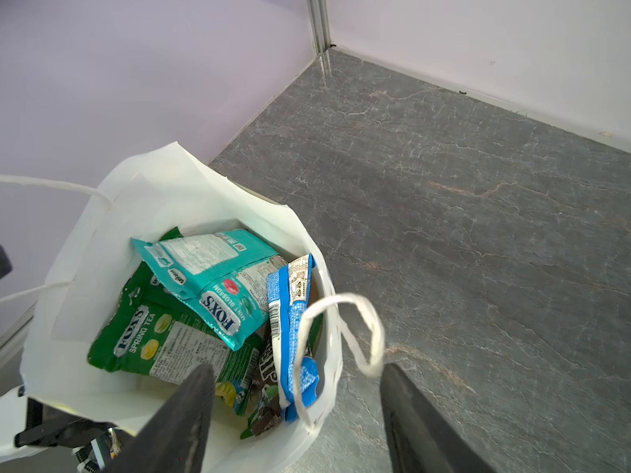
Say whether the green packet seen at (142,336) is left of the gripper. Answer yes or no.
yes
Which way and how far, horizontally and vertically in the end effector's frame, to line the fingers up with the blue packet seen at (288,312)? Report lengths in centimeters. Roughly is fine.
left by 1 cm / down by 6 cm
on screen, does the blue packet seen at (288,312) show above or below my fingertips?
above
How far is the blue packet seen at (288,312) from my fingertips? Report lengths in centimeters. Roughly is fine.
12 cm
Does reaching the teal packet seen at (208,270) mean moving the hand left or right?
left
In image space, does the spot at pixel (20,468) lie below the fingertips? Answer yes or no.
yes
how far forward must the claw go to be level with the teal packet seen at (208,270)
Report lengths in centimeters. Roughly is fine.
13 cm
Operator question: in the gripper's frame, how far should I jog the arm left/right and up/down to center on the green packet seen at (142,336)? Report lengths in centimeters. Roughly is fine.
left by 13 cm / down by 10 cm
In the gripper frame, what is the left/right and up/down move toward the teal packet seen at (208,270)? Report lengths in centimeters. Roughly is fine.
left by 8 cm / down by 5 cm
